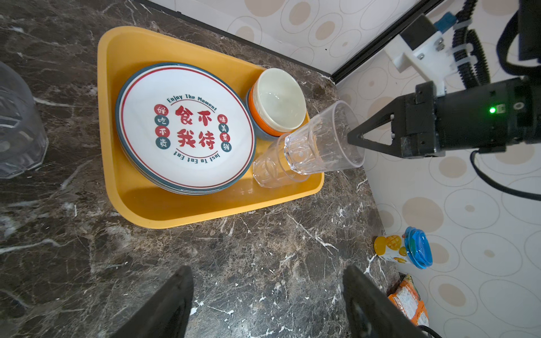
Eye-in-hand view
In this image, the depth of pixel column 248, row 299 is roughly 0.30 metres.
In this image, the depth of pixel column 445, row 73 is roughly 0.20 metres.
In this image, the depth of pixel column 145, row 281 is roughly 0.24 metres.
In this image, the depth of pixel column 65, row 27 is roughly 0.26 metres.
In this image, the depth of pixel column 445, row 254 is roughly 0.56 metres.
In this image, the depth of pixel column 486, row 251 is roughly 0.50 metres.
